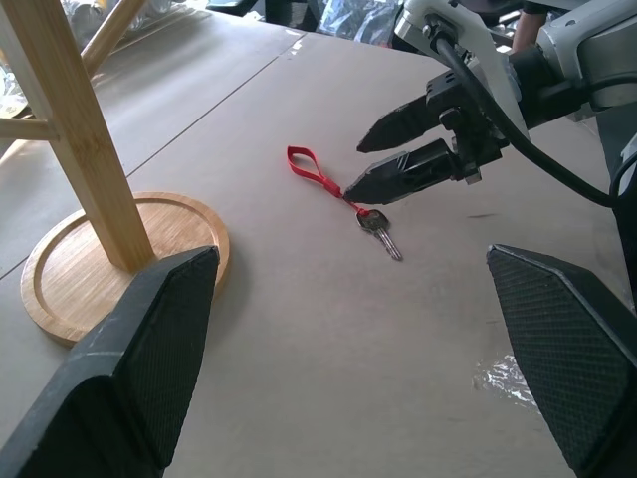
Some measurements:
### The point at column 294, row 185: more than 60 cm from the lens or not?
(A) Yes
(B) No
(B) No

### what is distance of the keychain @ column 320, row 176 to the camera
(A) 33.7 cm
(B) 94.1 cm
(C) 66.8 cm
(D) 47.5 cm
(A) 33.7 cm

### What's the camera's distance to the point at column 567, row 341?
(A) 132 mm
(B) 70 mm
(B) 70 mm

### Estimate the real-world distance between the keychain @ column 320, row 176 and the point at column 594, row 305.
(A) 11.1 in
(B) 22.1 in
(A) 11.1 in

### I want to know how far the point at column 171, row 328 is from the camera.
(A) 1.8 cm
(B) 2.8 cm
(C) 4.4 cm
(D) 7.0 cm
(D) 7.0 cm

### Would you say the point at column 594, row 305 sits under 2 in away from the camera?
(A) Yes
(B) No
(B) No

